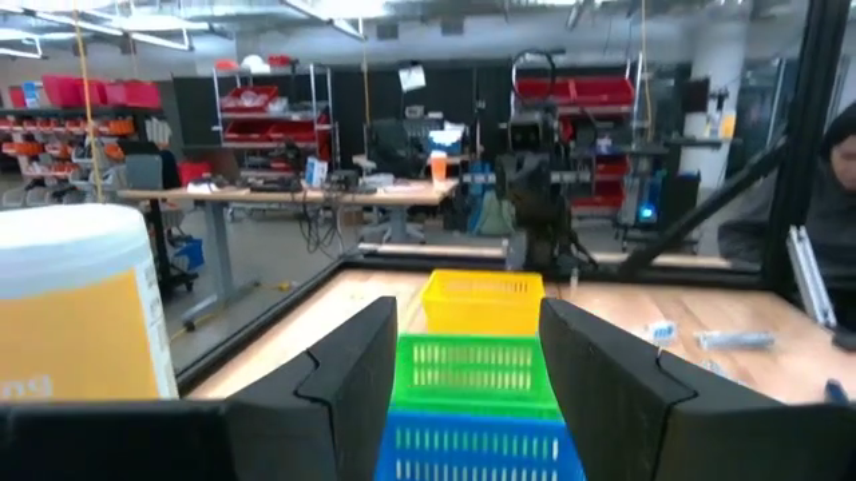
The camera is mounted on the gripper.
The forward offset of the green tray near (468, 374) from the gripper's fingertips along the gripper's axis is 26.8 centimeters.
The approach depth from the fingertips to the blue tray near (438, 446) is about 14.8 centimeters.
The horizontal offset in the image from the tool tip to the blue tray near (438, 446) is 0.6 centimeters left.
